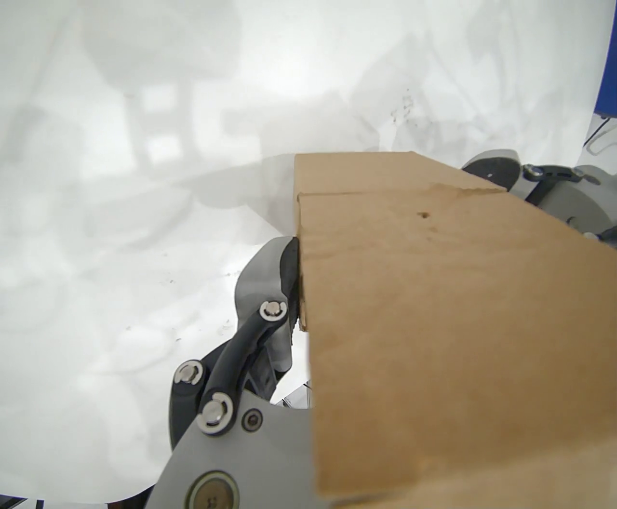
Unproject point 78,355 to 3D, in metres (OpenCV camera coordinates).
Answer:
(-0.173, 0.075, 0.168)

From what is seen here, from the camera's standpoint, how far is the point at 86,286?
5.78 inches

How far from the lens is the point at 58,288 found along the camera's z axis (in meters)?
0.140

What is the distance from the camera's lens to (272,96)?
0.453ft

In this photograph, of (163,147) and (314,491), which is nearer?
(314,491)

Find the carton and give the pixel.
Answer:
[433, 299]

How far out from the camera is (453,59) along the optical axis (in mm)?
174

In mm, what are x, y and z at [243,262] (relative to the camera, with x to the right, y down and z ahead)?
(-47, 2, 191)

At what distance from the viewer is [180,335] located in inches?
7.92

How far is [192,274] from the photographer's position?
0.176 meters

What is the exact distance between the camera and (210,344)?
0.729 ft

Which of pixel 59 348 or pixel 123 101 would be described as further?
pixel 59 348

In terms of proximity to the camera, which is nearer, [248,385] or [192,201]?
[248,385]

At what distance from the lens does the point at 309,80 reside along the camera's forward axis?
14.2 cm

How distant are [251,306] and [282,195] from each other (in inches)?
4.35

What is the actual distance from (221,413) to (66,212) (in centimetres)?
14.6

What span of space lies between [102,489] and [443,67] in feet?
2.015

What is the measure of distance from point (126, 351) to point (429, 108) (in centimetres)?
32.9
